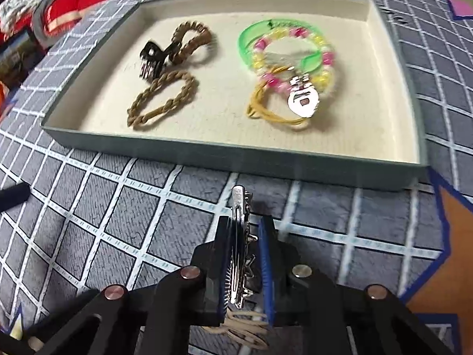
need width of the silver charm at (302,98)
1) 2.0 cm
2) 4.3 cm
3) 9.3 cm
1
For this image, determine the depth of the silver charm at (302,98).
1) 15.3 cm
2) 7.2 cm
1
